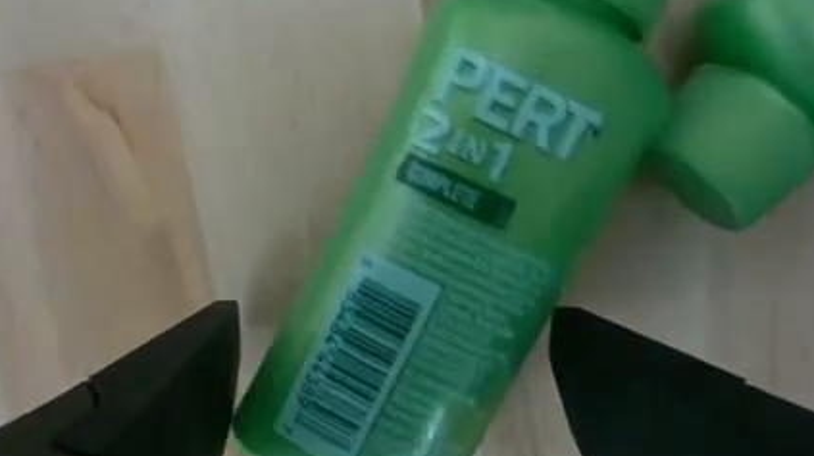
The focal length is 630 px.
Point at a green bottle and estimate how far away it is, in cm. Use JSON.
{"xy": [534, 106], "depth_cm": 8.2}
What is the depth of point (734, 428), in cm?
6.5
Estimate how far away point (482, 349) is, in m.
0.087
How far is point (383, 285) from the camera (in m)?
0.087
